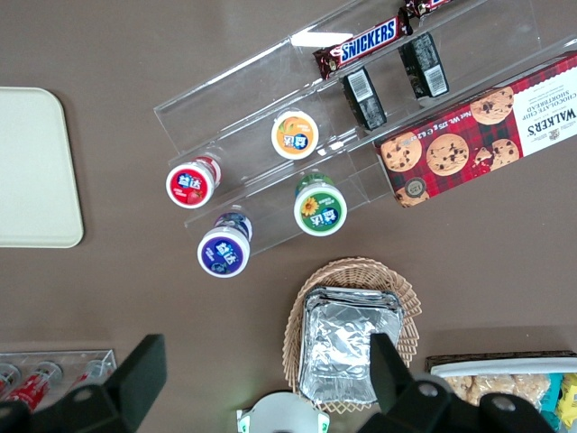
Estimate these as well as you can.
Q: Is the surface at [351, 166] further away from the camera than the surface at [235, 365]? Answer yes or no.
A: No.
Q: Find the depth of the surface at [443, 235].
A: The distance from the camera to the surface at [443, 235] is 60.5 cm.
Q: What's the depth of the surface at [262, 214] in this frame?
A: Judging by eye, the surface at [262, 214] is 56.0 cm from the camera.
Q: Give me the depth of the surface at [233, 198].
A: The camera sees the surface at [233, 198] at a depth of 55.1 cm.
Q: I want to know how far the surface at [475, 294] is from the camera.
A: The depth of the surface at [475, 294] is 63.9 cm.
